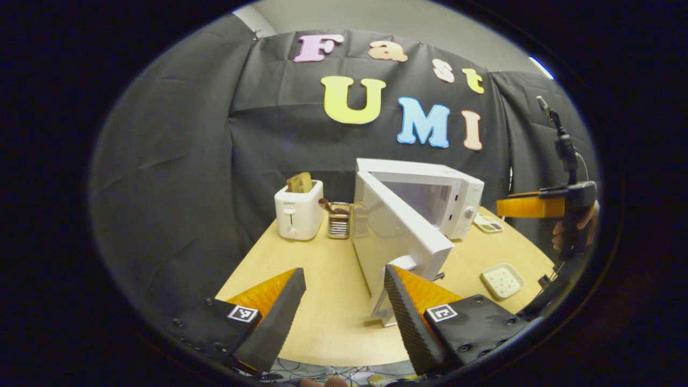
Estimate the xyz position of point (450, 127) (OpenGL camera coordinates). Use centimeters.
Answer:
(68.8, 51.6, -86.9)

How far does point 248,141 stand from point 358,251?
0.789m

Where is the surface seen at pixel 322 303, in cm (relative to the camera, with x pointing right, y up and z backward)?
(-4.7, -26.6, -30.9)

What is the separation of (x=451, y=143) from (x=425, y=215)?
652 mm

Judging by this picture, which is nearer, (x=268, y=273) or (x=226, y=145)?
(x=268, y=273)

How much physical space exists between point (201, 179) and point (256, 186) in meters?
0.317

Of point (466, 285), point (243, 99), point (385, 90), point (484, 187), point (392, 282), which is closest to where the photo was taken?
point (392, 282)

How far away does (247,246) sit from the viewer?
90.3 centimetres

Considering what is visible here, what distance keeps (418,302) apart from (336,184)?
84.5 centimetres

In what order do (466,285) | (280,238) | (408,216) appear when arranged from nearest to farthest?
(408,216), (466,285), (280,238)

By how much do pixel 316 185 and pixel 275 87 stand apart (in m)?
0.662

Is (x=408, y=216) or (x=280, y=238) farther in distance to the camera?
(x=280, y=238)

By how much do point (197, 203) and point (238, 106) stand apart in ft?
1.983

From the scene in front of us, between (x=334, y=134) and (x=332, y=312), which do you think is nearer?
(x=332, y=312)

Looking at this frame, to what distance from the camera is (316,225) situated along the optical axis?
588 mm

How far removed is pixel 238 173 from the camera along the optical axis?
0.790m

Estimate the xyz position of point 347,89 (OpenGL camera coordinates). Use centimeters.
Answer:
(1.8, 65.7, -75.2)

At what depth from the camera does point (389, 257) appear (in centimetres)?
24.4

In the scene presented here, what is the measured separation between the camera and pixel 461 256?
1.501ft

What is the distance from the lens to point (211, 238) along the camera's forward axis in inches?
24.80

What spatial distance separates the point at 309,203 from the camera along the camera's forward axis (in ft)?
1.680

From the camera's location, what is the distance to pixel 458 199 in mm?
504

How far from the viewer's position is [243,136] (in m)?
0.733
